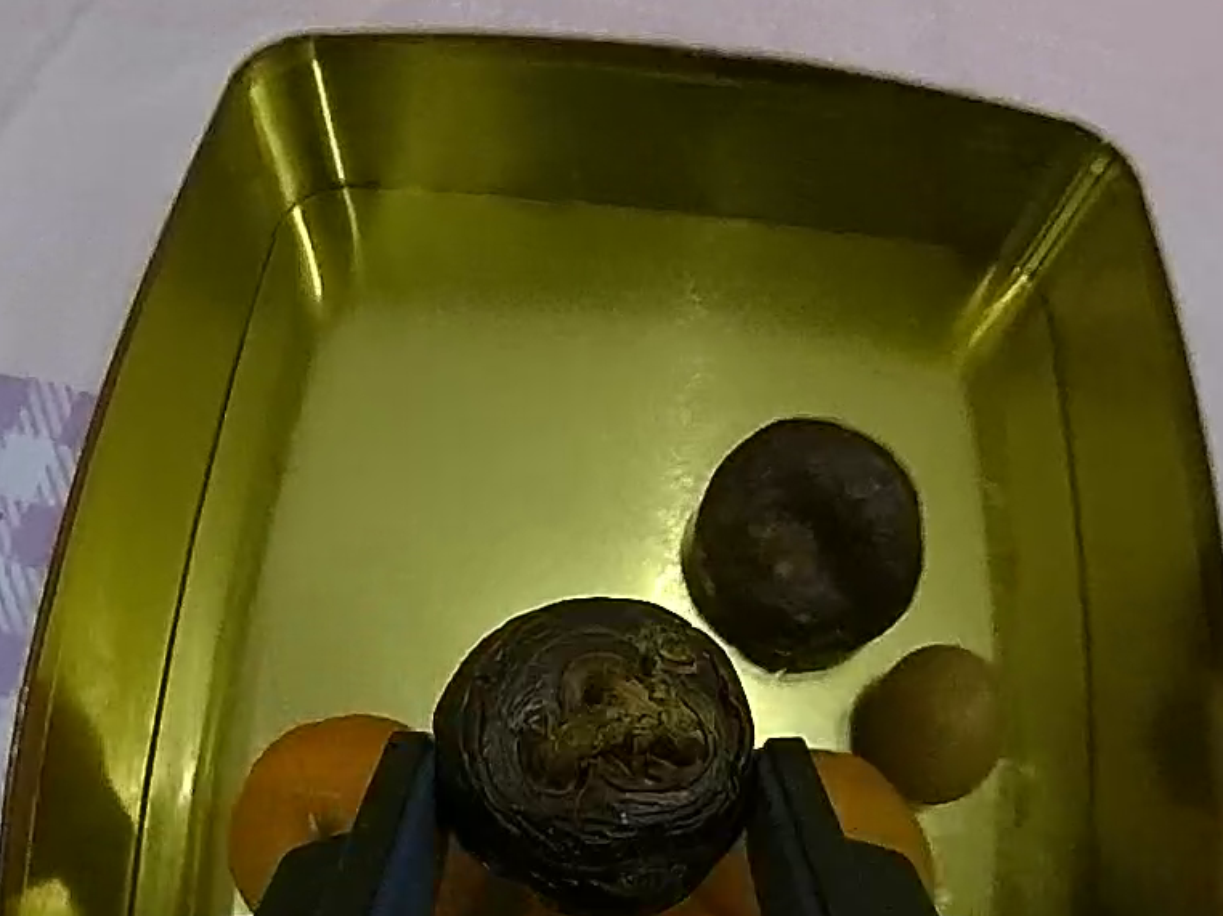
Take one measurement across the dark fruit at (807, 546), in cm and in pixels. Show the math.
True span ~ 4.0 cm
Edges: (722, 461), (888, 627)
Span in the image = sqrt((888 - 722)**2 + (627 - 461)**2) = 235 px
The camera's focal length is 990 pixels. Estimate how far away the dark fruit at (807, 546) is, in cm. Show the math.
Depth = focal length * true span / span in the image = 990 * 4.0 / 235 = 16.9 cm
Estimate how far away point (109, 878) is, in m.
0.14
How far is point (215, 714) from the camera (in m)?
0.17
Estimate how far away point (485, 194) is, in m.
0.21
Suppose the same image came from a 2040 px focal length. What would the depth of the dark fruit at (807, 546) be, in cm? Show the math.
Depth = focal length * true span / span in the image = 2040 * 4.0 / 235 = 34.7 cm
